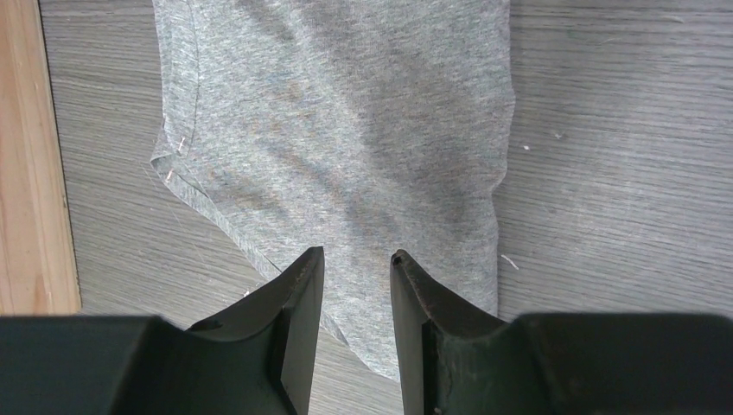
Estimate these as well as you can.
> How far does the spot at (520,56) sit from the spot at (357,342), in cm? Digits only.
16.0
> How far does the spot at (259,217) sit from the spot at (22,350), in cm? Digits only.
17.3
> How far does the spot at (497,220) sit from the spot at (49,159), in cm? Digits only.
26.9
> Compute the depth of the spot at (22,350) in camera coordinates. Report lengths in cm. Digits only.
3.3
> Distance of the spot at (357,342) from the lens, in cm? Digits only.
20.8
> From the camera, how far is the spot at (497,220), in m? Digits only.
0.163
